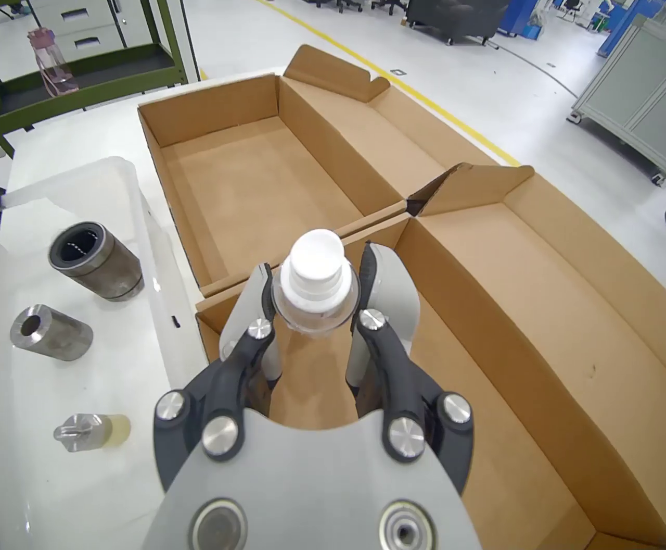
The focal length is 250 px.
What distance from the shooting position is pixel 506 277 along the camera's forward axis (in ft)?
0.737

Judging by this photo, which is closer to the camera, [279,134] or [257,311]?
[257,311]

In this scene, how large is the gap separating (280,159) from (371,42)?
2.677 m

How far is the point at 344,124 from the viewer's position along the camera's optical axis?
33.2 centimetres

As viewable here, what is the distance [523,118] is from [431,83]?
2.376 feet

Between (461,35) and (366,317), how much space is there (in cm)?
346.4

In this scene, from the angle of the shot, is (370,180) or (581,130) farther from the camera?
(581,130)

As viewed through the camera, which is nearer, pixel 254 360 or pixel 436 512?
pixel 436 512

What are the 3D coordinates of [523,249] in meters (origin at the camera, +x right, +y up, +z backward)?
(0.226, 0.017, -0.275)

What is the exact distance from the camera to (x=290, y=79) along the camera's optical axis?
0.381m

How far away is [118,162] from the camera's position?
219 millimetres

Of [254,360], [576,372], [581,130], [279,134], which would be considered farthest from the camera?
[581,130]

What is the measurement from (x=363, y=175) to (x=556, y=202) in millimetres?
264

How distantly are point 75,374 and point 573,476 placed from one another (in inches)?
17.52

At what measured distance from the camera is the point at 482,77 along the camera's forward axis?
2.021 m

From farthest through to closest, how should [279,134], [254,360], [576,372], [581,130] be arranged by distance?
[581,130] → [279,134] → [576,372] → [254,360]

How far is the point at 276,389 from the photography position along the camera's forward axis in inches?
8.48

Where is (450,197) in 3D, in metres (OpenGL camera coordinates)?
(0.126, 0.068, -0.249)

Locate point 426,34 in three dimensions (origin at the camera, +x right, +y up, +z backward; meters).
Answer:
(1.076, 2.449, -2.501)

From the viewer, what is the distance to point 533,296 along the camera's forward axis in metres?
0.221

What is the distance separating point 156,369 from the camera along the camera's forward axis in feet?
0.730

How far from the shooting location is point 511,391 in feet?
0.689

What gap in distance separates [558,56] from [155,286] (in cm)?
457.7
